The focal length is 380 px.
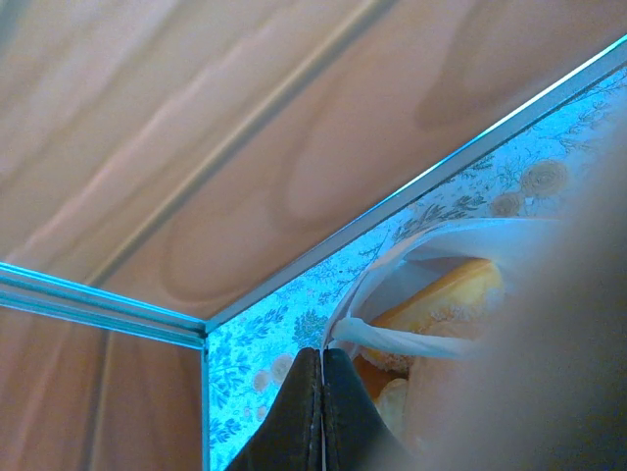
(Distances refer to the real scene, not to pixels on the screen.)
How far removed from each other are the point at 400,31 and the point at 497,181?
17.3 cm

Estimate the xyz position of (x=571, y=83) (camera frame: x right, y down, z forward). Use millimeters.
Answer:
(255, -149, 375)

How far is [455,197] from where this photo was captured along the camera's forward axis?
41.0 cm

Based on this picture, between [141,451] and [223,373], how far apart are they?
144 millimetres

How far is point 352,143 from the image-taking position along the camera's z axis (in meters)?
0.43

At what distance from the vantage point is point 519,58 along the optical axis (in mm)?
379

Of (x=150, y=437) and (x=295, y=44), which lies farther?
(x=150, y=437)

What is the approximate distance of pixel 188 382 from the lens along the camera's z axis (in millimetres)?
620

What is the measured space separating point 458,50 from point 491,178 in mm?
129

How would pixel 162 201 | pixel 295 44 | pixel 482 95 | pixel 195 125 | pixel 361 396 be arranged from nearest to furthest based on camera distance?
1. pixel 361 396
2. pixel 295 44
3. pixel 195 125
4. pixel 482 95
5. pixel 162 201

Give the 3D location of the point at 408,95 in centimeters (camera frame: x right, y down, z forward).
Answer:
(9.7, -14.3, 39.3)

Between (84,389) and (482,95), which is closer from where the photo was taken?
(482,95)

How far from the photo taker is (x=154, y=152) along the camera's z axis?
0.39m

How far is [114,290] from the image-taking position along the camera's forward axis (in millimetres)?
556

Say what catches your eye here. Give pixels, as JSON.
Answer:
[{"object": "paper bag", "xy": [460, 234]}]

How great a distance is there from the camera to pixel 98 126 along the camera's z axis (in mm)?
360

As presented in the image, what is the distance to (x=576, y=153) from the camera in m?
0.34

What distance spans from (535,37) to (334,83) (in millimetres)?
199
